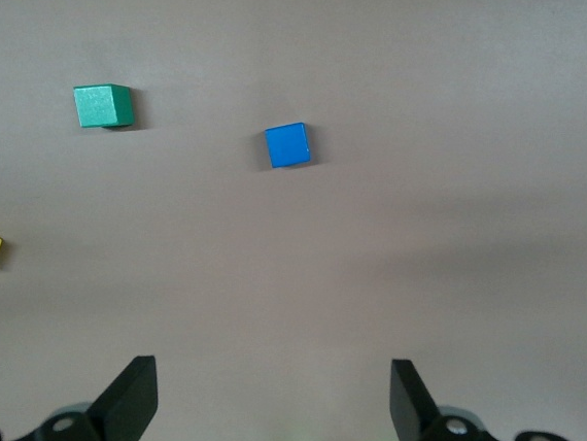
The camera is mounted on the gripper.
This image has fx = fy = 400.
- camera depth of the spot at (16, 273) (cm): 61.8
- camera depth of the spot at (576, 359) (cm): 62.9
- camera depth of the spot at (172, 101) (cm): 55.0
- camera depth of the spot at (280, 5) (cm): 51.7
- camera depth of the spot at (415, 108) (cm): 54.3
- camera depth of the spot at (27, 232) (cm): 60.1
